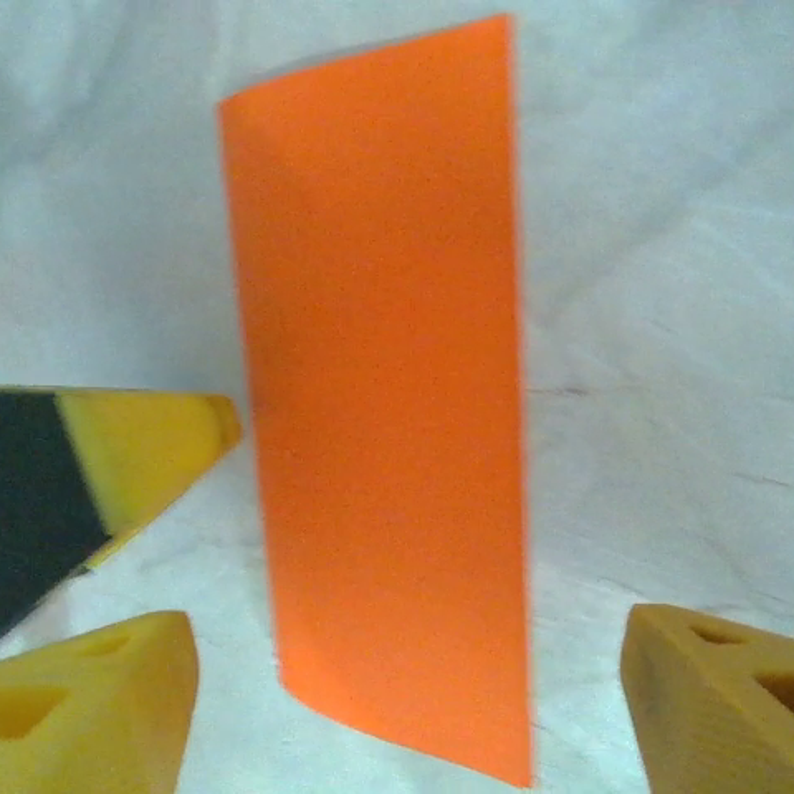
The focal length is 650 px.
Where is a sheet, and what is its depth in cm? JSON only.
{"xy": [381, 381], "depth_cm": 18.3}
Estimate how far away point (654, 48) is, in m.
0.124
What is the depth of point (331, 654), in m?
0.220
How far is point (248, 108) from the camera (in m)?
0.195
